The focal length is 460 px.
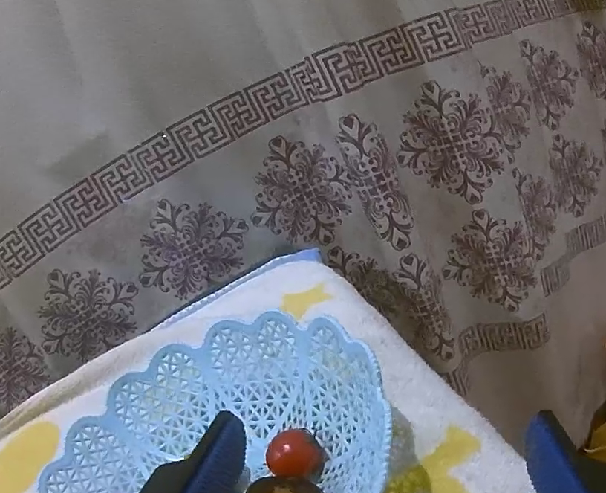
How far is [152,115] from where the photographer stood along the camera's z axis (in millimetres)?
480

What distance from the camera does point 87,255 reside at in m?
0.50

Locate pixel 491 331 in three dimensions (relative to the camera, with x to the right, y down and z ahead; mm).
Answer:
(253, 112, 570)

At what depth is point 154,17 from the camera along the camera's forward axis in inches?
17.82

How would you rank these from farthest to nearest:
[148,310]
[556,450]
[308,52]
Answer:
[148,310] > [308,52] > [556,450]

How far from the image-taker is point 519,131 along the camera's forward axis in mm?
555

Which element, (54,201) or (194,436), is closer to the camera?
(194,436)

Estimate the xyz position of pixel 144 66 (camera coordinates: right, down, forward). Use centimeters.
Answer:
(-18.3, -20.2, 46.4)

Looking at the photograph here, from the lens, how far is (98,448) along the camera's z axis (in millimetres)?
245

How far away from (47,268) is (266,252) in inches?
10.84

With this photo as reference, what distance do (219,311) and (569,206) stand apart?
570 millimetres

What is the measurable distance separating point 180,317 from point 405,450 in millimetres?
363

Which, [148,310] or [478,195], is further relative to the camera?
[148,310]

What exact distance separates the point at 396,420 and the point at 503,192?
1.176ft

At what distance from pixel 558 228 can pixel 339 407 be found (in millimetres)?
577

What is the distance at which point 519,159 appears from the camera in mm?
562

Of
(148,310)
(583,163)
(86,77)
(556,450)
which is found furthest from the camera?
(583,163)

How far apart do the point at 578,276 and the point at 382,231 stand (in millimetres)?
436

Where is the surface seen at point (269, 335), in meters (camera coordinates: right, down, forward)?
(-0.020, 0.051, 0.263)

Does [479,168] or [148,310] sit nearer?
[479,168]

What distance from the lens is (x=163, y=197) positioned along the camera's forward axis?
0.51m

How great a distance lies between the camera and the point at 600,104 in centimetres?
62.5

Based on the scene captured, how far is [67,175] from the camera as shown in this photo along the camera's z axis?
475 millimetres
